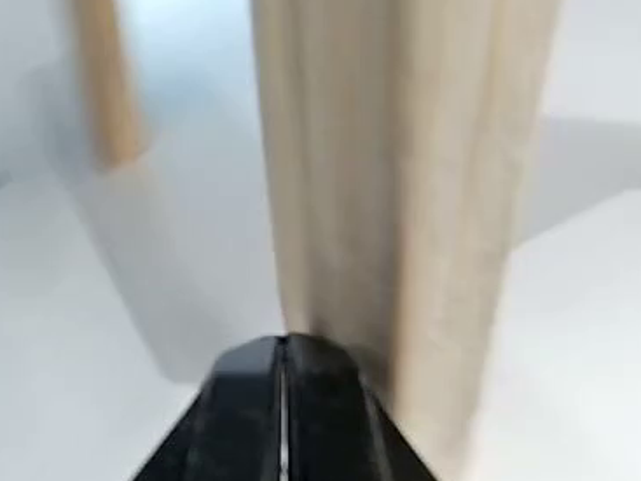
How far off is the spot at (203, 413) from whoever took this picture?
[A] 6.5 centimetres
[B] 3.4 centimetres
[A]
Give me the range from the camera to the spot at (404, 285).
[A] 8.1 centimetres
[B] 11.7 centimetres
[A]
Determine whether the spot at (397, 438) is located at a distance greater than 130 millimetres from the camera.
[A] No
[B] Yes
[A]
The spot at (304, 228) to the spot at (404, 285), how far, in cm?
1.8 centimetres
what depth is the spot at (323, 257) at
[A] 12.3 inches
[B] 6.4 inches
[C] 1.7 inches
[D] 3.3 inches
[D]
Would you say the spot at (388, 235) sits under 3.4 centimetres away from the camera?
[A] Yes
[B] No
[B]
